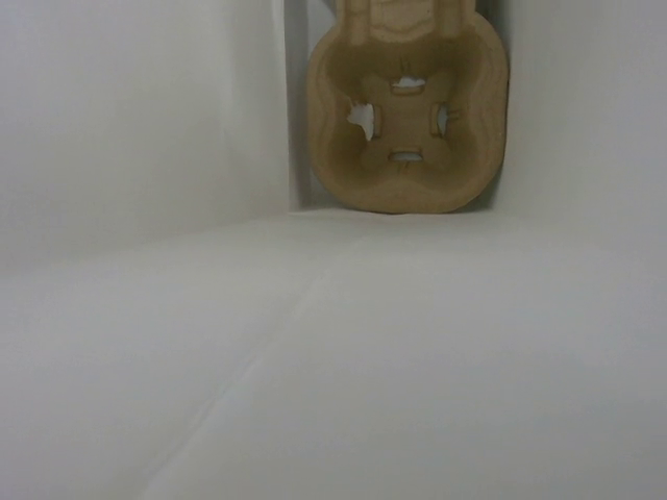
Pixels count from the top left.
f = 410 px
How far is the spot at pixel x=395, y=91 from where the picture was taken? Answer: 25.8 centimeters
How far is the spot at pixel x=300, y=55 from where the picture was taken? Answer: 25.7 centimeters
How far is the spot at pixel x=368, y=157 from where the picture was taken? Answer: 26.9 centimeters
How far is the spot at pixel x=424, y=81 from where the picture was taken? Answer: 25.5 centimeters
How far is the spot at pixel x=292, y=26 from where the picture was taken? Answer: 25.5 centimeters
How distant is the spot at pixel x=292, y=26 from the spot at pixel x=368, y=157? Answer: 9.4 centimeters
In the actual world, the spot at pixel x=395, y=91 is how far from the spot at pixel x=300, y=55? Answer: 6.4 centimeters
